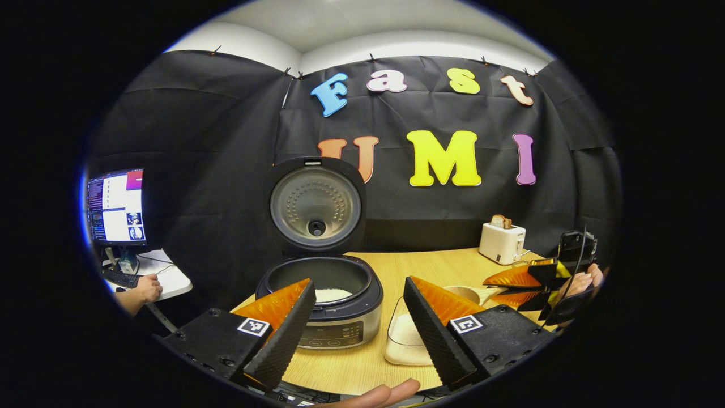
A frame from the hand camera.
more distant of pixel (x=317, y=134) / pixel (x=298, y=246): pixel (x=317, y=134)
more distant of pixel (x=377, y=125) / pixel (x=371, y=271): pixel (x=377, y=125)
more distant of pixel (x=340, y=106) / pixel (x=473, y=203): pixel (x=340, y=106)
